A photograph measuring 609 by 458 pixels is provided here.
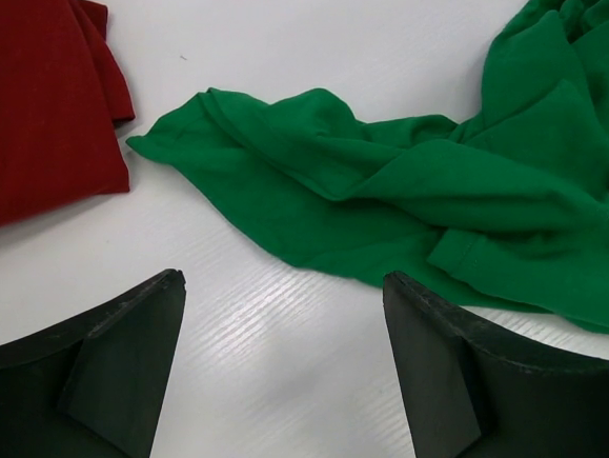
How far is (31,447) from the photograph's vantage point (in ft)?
0.216

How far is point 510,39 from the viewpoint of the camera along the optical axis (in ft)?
0.933

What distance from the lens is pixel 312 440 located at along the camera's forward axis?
26.2cm

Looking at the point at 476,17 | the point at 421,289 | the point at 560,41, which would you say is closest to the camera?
the point at 421,289

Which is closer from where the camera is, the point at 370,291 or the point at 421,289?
the point at 421,289

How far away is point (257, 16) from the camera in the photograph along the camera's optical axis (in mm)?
334

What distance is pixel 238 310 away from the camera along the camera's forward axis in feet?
0.925

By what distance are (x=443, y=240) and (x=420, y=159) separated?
5.6 centimetres

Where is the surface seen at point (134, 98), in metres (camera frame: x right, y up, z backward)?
(-0.134, 0.103, -0.321)

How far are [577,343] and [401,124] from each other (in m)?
0.184

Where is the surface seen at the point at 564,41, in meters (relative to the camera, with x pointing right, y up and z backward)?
(0.156, 0.113, -0.248)

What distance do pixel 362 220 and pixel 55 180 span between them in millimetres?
209

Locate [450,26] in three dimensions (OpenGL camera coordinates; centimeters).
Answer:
(11.5, 15.9, -32.4)

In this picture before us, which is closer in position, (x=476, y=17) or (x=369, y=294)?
(x=369, y=294)

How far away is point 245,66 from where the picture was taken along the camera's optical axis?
0.324 m

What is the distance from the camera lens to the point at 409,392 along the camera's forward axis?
116 mm

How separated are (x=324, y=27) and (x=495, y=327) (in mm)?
300

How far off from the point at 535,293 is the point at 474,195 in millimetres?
74

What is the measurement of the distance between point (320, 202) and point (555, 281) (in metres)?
0.154

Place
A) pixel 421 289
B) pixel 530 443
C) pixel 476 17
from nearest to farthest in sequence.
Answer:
pixel 530 443 < pixel 421 289 < pixel 476 17

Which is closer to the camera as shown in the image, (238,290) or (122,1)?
(238,290)

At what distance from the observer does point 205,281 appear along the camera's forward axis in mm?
287

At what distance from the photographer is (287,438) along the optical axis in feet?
0.861
